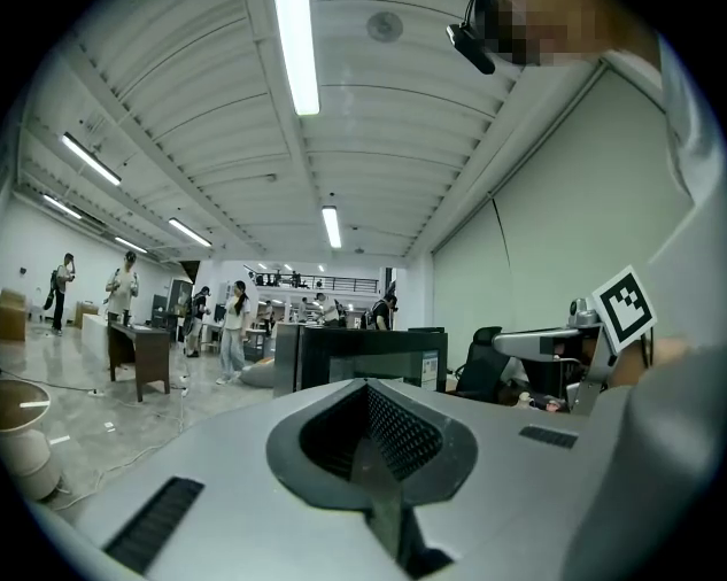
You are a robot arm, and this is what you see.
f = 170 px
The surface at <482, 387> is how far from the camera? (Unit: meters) About 1.128 m.
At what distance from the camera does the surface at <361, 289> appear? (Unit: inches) About 178.9 in.
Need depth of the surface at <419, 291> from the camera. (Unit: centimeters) About 334.4 cm.
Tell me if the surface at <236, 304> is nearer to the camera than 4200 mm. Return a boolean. True
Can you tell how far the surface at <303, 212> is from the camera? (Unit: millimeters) About 2742 mm.
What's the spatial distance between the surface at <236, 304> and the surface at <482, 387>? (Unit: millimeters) About 3217 mm.
